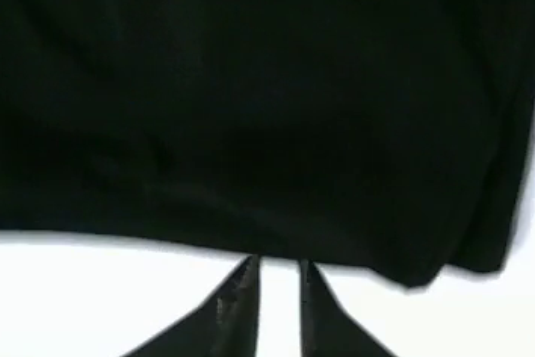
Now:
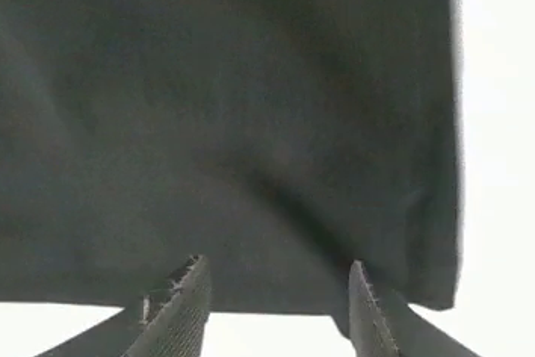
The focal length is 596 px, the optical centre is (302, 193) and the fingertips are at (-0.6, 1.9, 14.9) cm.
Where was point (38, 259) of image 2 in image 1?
[131, 192]
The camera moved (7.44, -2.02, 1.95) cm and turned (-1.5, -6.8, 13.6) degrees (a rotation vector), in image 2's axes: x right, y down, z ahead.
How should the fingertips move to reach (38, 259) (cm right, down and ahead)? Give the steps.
In image 1: (131, 192)
Lens distortion: small
With the camera's turn undone = (131, 192) rotated by (1.5, 6.8, -13.6) degrees = (207, 208)
Shift in x = 207 - 38 = 169 px
Pixels from centre = 207 - 302 = -95 px
Depth = (focal length * move right - pixels from centre * move ahead) / shift = (596 * 7.44 - (-95) * 1.95) / 169 = (4434.24 - (-185.25)) / 169 = 4619.49 / 169 = 27.3 cm
Right of the camera = (x - centre x) * depth / focal length = (38 - 302) * 27.3 / 596 = -12.1 cm
Down from the camera = (y - centre y) * depth / focal length = (259 - 193) * 27.3 / 596 = 3.0 cm
From the fingertips = (right, down, depth) - fingertips = (-12.1, 3.0, 27.3) - (-0.6, 1.9, 14.9) = (-11.5, 1.1, 12.4) cm
Between the fingers? no
